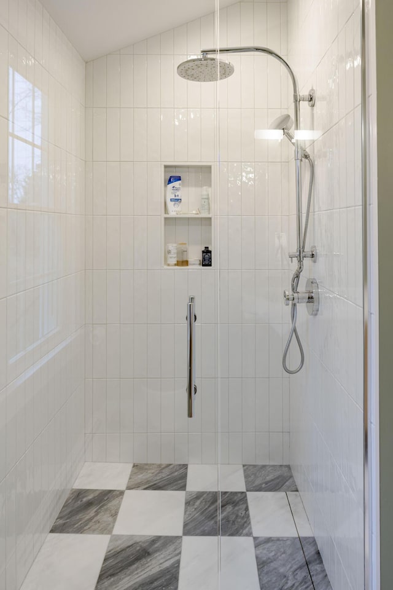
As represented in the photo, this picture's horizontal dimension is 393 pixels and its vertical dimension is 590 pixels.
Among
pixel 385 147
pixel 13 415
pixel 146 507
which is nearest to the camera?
pixel 385 147

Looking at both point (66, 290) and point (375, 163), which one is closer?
point (375, 163)

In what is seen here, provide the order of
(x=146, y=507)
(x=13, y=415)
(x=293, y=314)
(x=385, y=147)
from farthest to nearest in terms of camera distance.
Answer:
(x=146, y=507) → (x=13, y=415) → (x=293, y=314) → (x=385, y=147)

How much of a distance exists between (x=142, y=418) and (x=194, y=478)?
417 millimetres

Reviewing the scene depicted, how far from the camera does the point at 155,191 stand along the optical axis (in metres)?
2.40

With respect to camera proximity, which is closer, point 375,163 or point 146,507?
point 375,163

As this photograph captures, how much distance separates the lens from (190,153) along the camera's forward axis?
93.6 inches

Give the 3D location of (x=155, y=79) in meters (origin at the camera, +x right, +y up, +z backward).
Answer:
(-0.21, 1.13, -2.37)

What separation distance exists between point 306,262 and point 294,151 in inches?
11.6

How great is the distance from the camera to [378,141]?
102 centimetres

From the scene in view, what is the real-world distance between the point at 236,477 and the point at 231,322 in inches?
18.5

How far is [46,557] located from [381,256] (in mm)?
1657

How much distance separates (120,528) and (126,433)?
1.94 feet

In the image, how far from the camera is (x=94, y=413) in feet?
8.12

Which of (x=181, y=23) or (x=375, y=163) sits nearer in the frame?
(x=375, y=163)

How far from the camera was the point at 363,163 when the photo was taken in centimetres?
106

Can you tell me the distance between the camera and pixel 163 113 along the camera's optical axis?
238cm

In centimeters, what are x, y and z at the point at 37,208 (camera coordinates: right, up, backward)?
(-63, 34, -179)

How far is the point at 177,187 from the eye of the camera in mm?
2393

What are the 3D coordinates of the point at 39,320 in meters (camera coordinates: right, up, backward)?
(-0.62, -0.10, -1.80)

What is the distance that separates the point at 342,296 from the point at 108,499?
1614 mm

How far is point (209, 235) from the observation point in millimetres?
2430

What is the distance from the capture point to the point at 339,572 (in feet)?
3.83
